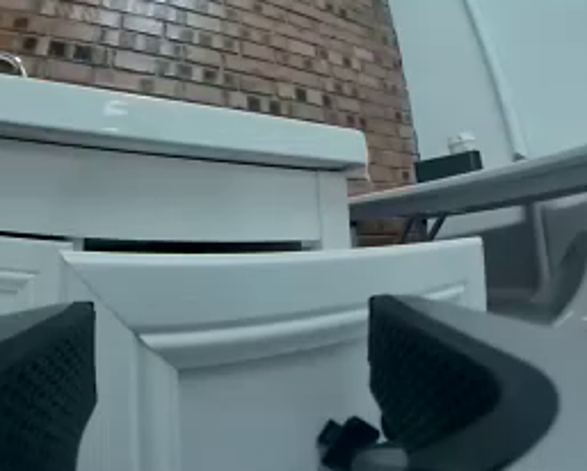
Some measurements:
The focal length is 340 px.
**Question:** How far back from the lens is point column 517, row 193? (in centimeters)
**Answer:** About 59.4 cm from the camera.

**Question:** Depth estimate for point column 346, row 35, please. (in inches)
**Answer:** Maybe 44.7 in.

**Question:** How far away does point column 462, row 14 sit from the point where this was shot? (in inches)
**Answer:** Roughly 41.6 in from the viewpoint.

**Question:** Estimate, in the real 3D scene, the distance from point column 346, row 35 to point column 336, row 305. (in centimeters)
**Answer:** My estimate is 121.7 cm.

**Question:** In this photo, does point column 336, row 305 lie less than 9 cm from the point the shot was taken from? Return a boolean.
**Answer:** false

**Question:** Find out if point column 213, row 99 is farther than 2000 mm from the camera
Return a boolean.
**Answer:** false

